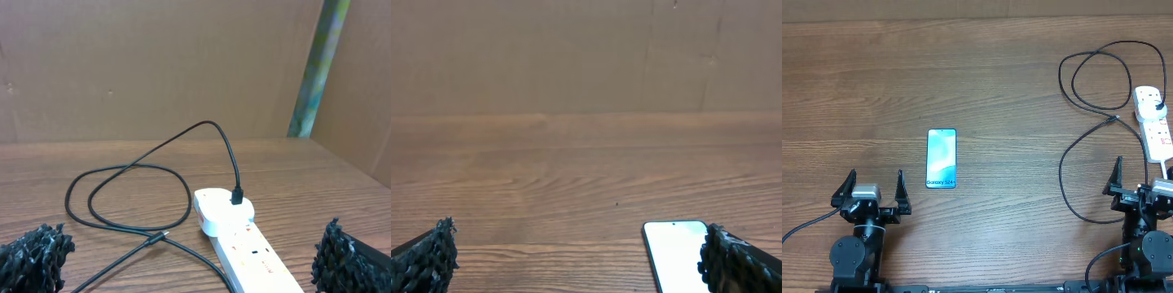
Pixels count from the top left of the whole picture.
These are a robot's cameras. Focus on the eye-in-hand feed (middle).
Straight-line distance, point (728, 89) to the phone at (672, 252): 0.47 meters.
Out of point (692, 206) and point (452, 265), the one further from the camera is point (692, 206).
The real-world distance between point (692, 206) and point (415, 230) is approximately 0.35 meters.
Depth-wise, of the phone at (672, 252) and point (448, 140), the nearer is the phone at (672, 252).
